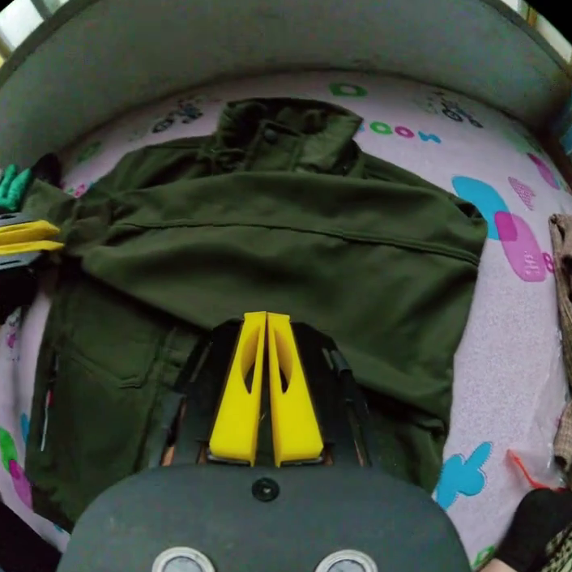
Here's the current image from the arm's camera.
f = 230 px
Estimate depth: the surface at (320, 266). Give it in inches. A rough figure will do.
~7 inches

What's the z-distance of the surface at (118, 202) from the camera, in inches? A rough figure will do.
~9 inches

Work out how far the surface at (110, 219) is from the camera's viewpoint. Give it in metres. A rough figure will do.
~0.22 metres

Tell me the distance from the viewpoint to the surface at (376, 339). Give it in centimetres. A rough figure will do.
~16 centimetres

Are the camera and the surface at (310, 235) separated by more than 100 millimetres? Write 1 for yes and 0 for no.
1

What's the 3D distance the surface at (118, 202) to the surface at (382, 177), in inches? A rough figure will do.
~12 inches

